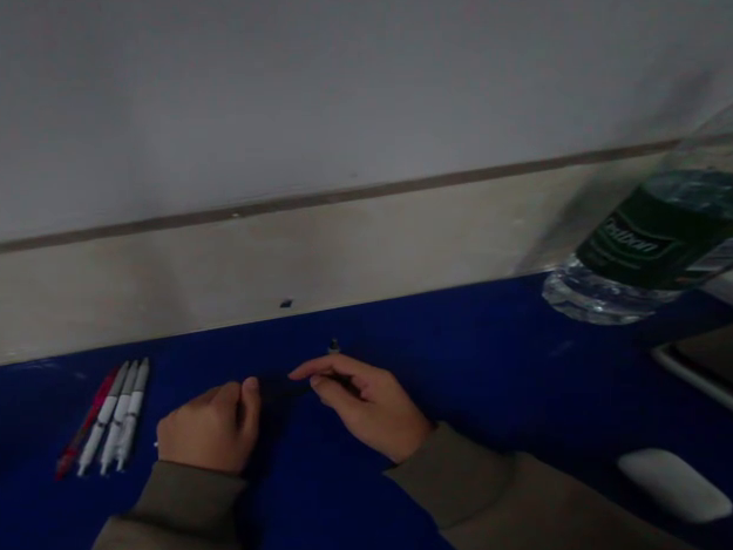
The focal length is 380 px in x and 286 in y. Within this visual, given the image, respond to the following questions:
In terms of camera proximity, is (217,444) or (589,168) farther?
(589,168)

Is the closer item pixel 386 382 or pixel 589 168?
pixel 386 382

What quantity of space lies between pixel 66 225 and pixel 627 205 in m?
0.487

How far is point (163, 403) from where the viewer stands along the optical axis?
12.87 inches

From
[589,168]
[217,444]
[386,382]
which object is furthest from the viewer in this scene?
[589,168]

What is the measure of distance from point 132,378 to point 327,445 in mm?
217

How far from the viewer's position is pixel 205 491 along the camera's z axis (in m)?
0.236

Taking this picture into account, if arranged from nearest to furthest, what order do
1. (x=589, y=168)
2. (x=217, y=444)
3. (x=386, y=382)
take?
1. (x=217, y=444)
2. (x=386, y=382)
3. (x=589, y=168)

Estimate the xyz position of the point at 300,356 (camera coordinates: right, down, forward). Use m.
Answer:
(-0.070, 0.117, 0.405)

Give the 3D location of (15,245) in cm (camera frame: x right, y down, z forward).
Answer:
(-27.9, -3.7, 25.2)

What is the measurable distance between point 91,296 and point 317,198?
0.248m

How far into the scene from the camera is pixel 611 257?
0.440 metres

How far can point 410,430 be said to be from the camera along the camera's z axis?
29.5cm

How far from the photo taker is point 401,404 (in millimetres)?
307

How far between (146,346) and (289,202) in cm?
27.4

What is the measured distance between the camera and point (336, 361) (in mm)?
330

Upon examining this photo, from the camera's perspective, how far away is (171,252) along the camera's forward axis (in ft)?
1.046

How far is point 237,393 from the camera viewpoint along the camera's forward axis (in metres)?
0.296

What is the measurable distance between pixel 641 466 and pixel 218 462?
32.5 cm

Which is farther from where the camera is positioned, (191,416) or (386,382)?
(386,382)

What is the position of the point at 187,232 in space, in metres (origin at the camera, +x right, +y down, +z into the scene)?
(-0.153, -0.051, 0.310)

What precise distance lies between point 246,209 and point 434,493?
319mm

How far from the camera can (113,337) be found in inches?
14.79
